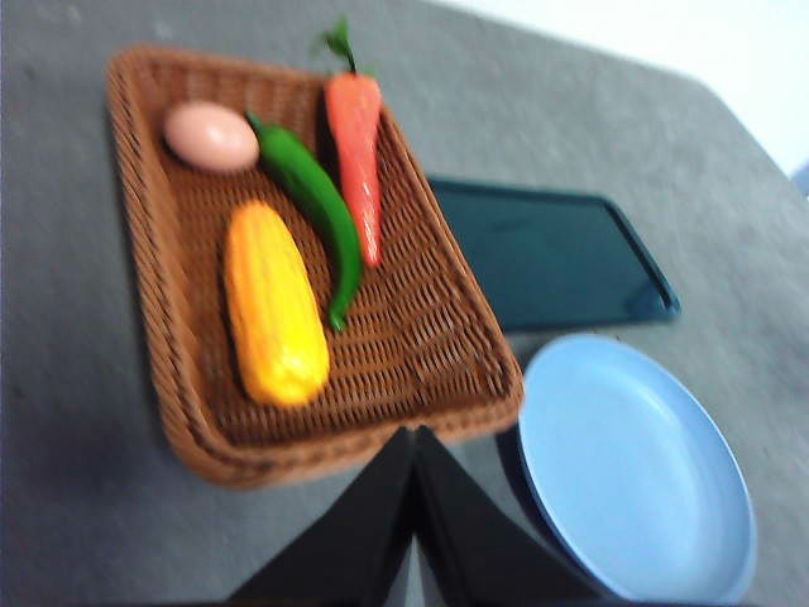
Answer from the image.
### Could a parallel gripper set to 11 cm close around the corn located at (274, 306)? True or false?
True.

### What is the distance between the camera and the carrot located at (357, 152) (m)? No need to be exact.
0.42 m.

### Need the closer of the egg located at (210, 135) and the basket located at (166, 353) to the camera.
The basket.

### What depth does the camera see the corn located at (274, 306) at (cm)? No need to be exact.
31 cm.

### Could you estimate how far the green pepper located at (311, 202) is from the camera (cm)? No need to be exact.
41 cm.

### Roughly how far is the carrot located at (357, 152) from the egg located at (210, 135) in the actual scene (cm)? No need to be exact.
10 cm.

